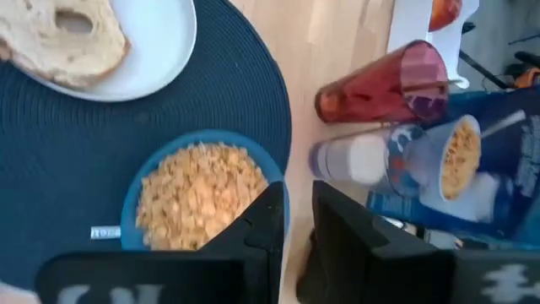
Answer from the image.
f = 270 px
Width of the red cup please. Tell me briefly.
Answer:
For the red cup, the width is 3.0 inches.
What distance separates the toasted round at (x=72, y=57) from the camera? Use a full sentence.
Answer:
In this image, the depth of the toasted round at (x=72, y=57) is roughly 10.2 inches.
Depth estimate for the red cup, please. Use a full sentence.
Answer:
The red cup appears at a camera distance of 11.8 inches.
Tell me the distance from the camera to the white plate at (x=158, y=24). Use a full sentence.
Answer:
In camera coordinates, the white plate at (x=158, y=24) has a depth of 12.4 inches.
